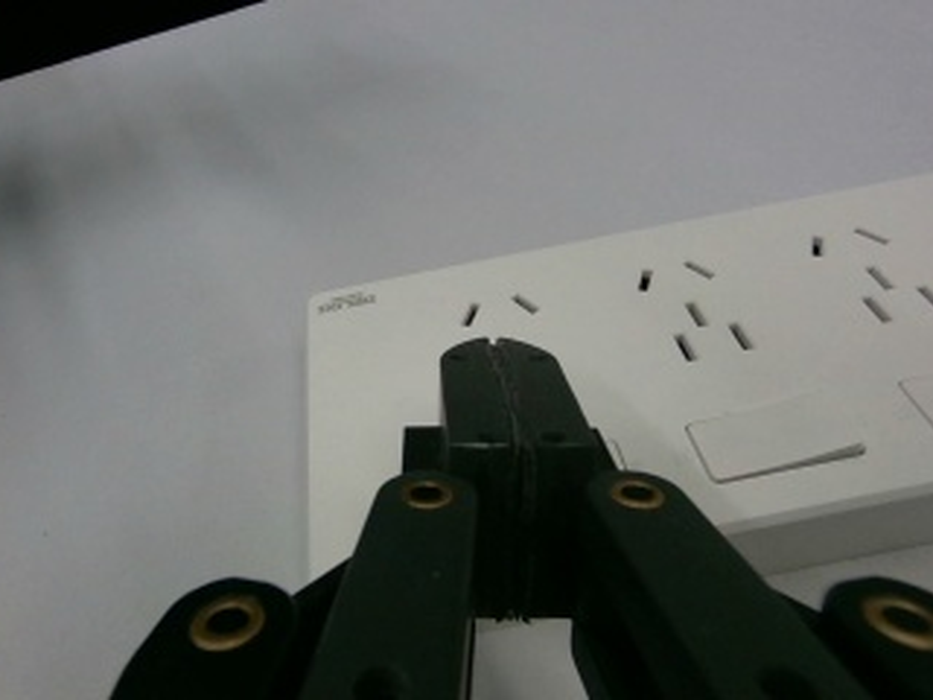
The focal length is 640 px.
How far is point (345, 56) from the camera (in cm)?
32.9
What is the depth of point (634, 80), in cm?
27.1
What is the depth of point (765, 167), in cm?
21.8
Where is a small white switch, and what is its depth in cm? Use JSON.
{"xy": [794, 433], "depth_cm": 12.1}
